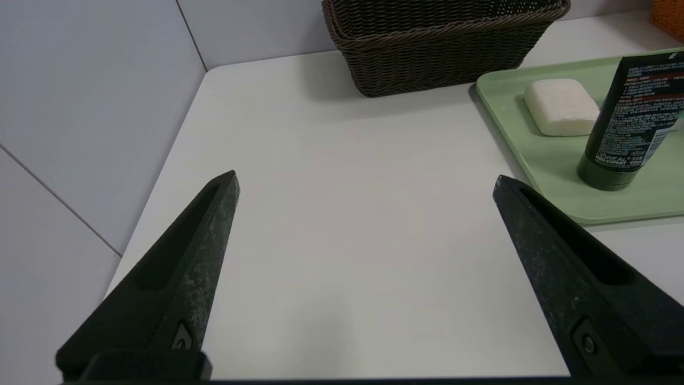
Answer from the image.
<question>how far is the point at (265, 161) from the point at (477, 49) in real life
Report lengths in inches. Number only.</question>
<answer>12</answer>
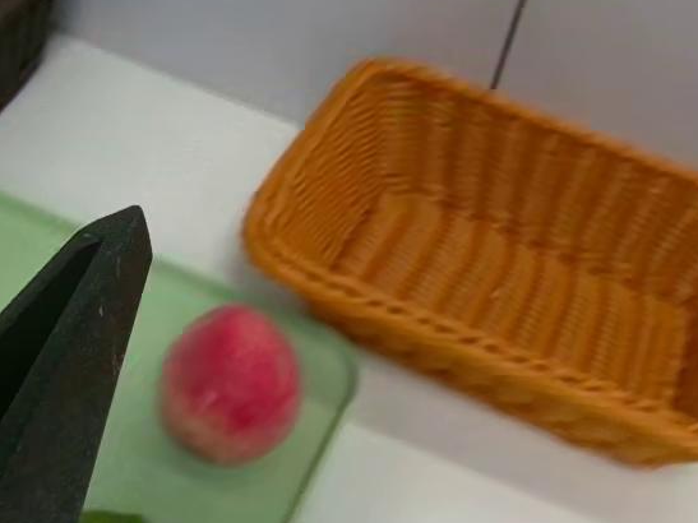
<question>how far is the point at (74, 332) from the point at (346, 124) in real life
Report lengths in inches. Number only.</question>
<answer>16</answer>
